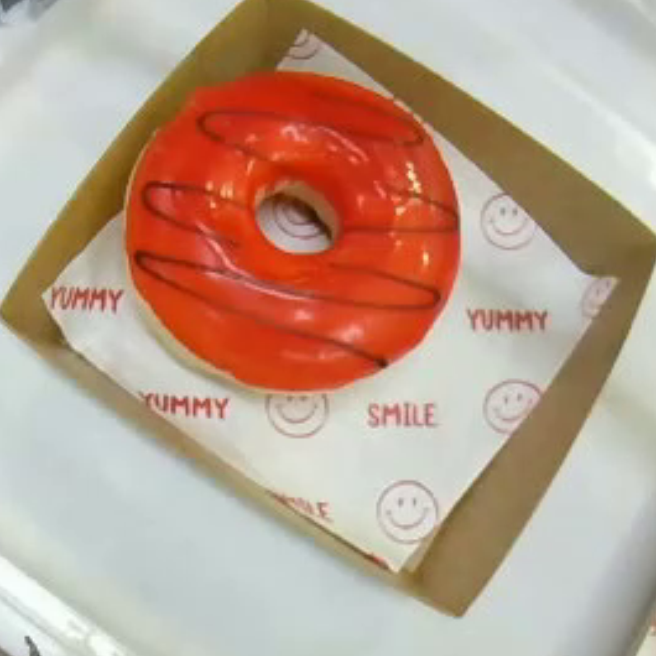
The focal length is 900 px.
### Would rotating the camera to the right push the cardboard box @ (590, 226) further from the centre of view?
no

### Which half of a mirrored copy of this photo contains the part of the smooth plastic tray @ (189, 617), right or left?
right

